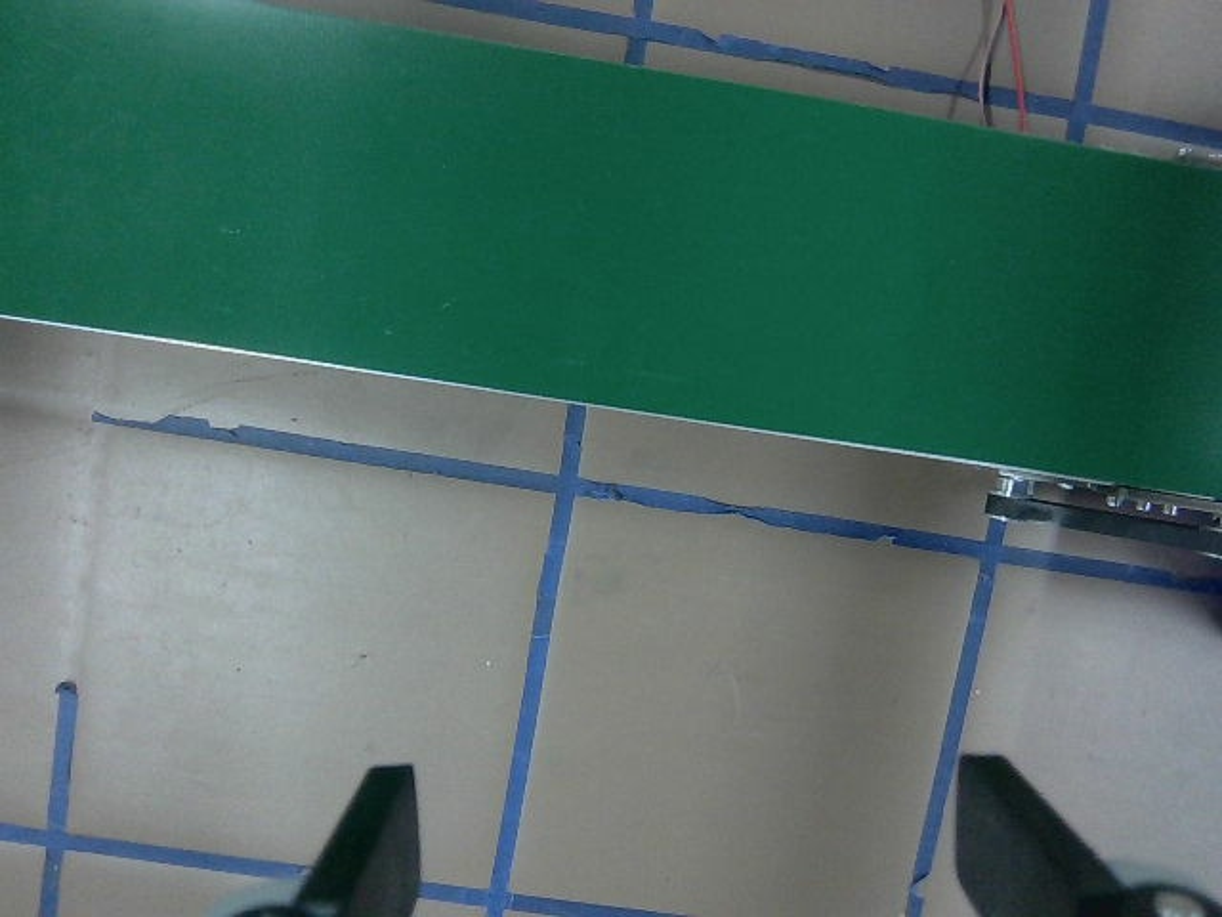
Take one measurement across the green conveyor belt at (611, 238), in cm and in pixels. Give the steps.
Actual span ≈ 14.6 cm
Edge pixels: (587, 400), (637, 72)
Apparent span = √((637 - 587)² + (400 - 72)²) = 332 px
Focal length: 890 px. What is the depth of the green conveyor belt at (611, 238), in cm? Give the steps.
Depth = focal length · actual span / apparent span = 890 · 14.6 / 332 = 39.1 cm
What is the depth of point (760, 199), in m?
0.40
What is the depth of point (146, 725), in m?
0.49
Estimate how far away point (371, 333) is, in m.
0.40
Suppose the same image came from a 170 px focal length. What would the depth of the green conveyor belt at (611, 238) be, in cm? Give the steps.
Depth = focal length · actual span / apparent span = 170 · 14.6 / 332 = 7.5 cm
